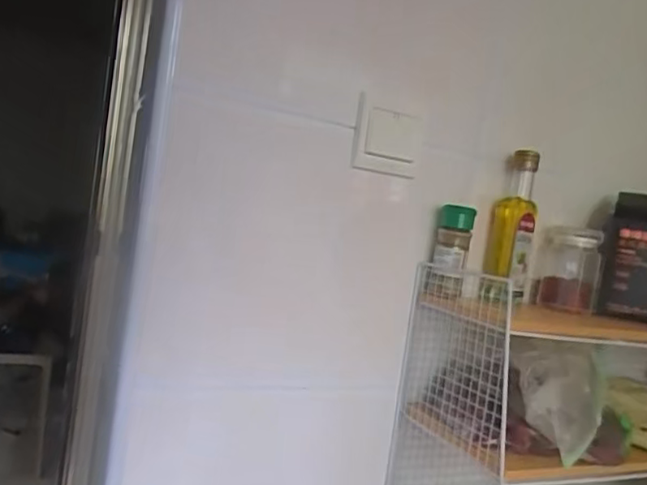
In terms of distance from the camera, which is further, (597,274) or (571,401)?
(597,274)

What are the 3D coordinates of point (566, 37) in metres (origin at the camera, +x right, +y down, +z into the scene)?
(0.308, -0.261, 0.753)

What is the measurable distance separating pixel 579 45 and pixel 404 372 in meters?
0.49

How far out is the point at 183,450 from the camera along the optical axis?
0.65m

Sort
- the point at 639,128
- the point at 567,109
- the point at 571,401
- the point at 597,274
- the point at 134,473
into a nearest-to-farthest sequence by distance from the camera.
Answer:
1. the point at 571,401
2. the point at 134,473
3. the point at 597,274
4. the point at 567,109
5. the point at 639,128

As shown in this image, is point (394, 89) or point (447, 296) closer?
point (394, 89)

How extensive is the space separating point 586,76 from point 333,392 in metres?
0.61

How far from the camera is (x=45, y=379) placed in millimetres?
2269

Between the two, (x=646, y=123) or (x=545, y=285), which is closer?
(x=545, y=285)

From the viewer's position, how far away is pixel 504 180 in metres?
0.74

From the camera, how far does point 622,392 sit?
2.469ft

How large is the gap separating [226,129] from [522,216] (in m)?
0.36

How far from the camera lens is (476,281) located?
657 millimetres

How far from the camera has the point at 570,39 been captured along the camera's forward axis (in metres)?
0.76

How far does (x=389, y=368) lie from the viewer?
0.73m

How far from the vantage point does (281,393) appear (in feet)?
2.10

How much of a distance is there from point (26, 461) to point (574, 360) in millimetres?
2239

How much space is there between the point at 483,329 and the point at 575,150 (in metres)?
0.65

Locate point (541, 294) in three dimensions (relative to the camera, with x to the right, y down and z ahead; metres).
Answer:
(0.284, 0.068, 0.771)

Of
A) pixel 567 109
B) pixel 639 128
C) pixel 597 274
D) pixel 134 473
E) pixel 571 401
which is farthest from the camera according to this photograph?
pixel 639 128

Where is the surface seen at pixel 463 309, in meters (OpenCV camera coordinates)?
(0.153, 0.073, 0.640)

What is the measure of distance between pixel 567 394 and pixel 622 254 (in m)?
0.24

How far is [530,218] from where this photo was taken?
0.69 metres
